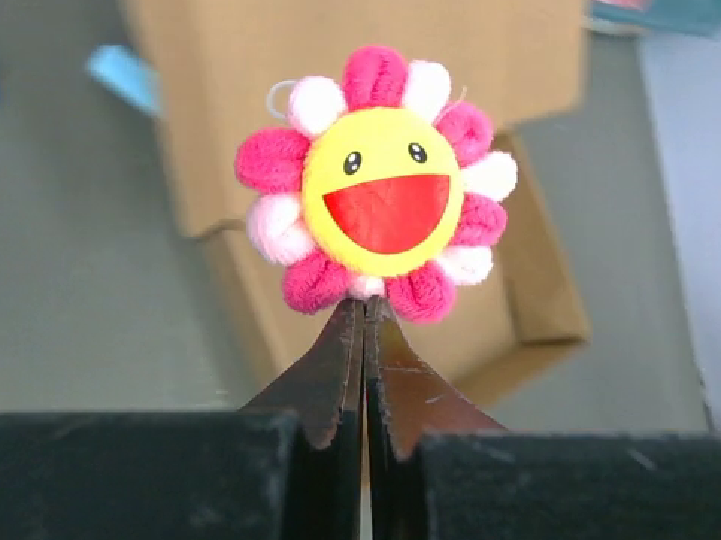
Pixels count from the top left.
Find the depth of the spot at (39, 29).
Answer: approx. 35.1 cm
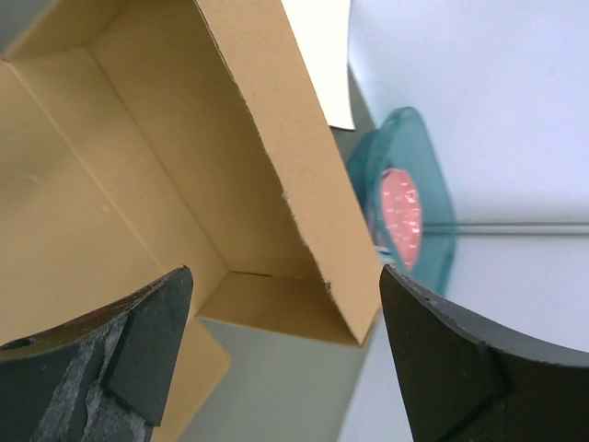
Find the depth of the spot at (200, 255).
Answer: approx. 36.3 cm
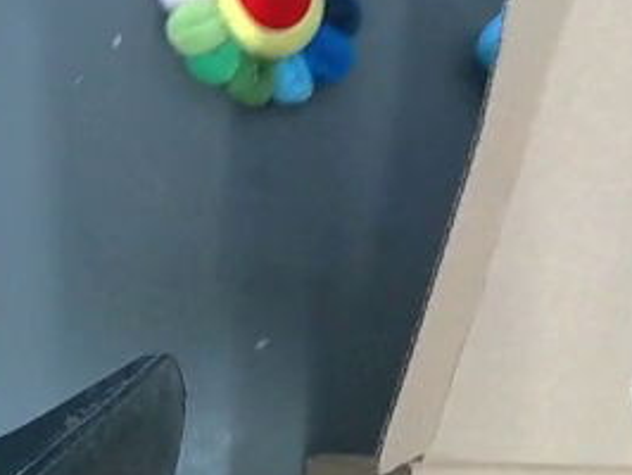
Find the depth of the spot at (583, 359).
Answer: approx. 27.5 cm
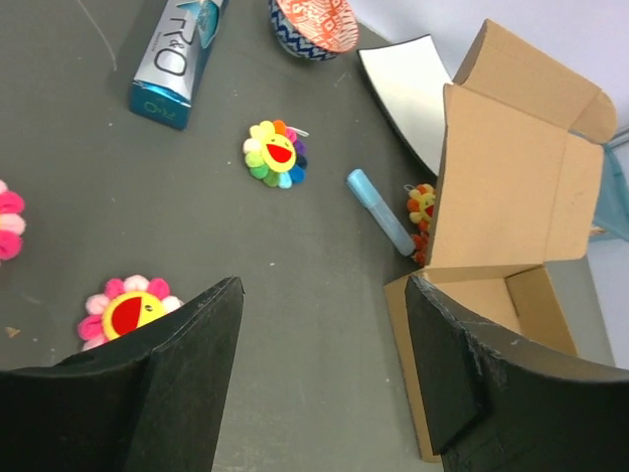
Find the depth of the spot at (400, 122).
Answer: approx. 53.5 cm
